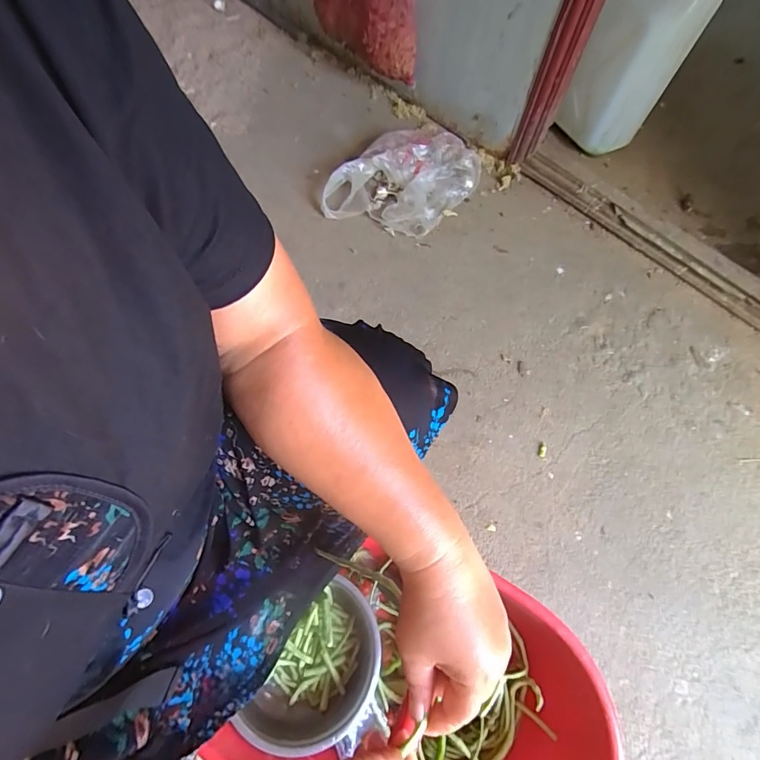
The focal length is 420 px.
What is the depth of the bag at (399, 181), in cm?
101.3
